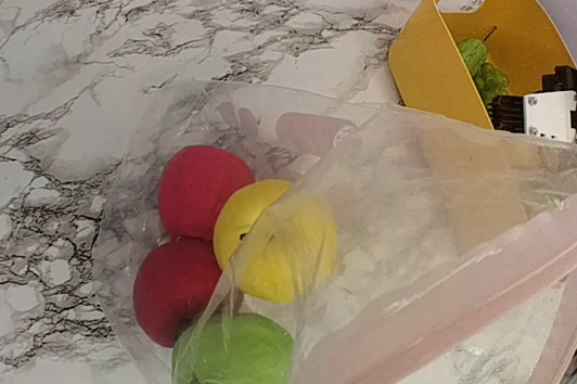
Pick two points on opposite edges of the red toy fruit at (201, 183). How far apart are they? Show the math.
Physical size ≈ 7.0 cm
Edges: (167, 231), (226, 151)
Size in the image = sqrt((226 - 167)^2 + (231 - 151)^2) = 99 px
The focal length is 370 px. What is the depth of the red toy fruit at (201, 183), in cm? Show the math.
Distance = focal length * physical size / size in the image = 370 * 7.0 / 99 = 26.2 cm
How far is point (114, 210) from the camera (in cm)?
29.0
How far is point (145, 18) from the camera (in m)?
0.318
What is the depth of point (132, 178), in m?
0.297
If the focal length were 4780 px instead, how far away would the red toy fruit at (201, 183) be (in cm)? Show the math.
Distance = focal length * physical size / size in the image = 4780 * 7.0 / 99 = 338.0 cm
